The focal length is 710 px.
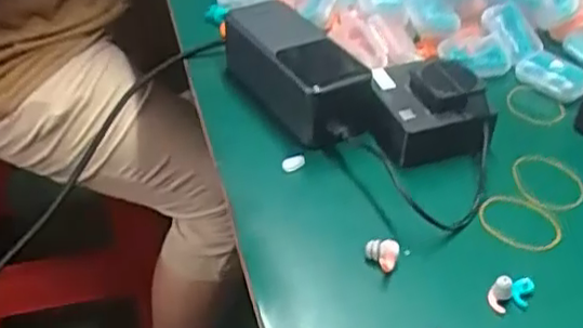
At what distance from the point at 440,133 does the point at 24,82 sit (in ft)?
1.726

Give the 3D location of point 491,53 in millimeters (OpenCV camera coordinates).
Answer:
(159, -88, 560)

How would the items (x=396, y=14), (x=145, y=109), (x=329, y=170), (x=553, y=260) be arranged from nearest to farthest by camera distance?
(x=553, y=260) < (x=329, y=170) < (x=396, y=14) < (x=145, y=109)

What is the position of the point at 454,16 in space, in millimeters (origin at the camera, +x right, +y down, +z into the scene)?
(130, -117, 563)

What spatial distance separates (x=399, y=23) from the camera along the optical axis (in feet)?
1.823

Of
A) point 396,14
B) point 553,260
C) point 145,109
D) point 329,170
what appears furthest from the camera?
point 145,109

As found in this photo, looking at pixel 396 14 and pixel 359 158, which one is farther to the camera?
pixel 396 14

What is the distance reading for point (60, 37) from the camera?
0.849 m

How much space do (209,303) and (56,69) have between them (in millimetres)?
400

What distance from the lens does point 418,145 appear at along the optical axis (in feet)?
1.526

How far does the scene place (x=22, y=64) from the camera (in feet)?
2.640

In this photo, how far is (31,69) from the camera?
806 mm

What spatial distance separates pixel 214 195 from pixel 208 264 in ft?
0.384

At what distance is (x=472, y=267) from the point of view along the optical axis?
40.8 cm

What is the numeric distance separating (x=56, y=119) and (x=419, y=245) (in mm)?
535

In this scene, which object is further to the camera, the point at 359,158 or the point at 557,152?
the point at 557,152

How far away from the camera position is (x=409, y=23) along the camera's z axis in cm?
55.7

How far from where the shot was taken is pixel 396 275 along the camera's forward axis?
0.403 meters

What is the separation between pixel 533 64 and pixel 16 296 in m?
0.913

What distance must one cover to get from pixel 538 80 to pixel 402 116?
15.1cm

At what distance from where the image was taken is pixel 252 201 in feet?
1.498

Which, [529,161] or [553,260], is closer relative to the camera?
[553,260]

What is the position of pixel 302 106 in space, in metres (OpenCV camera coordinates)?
(0.007, -0.038, 0.471)
